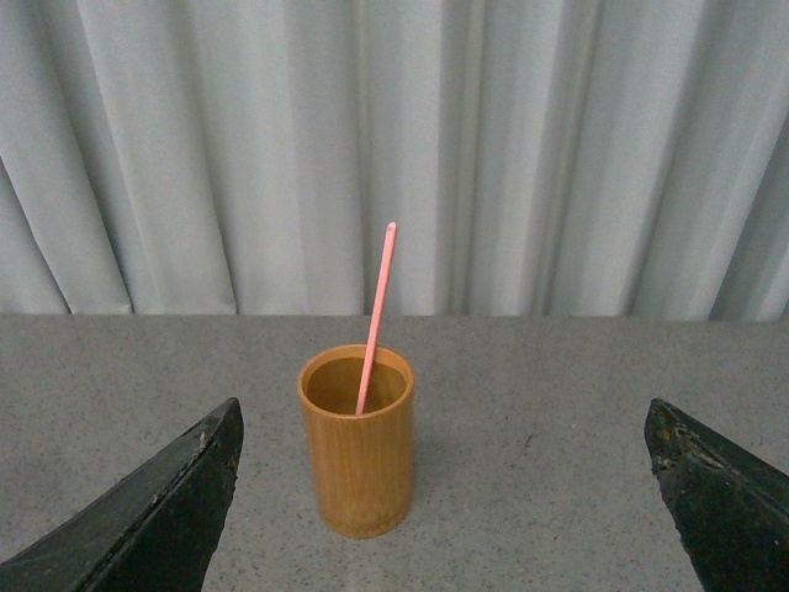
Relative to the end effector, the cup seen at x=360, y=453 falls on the left.
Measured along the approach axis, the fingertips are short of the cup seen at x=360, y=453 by 6 inches.
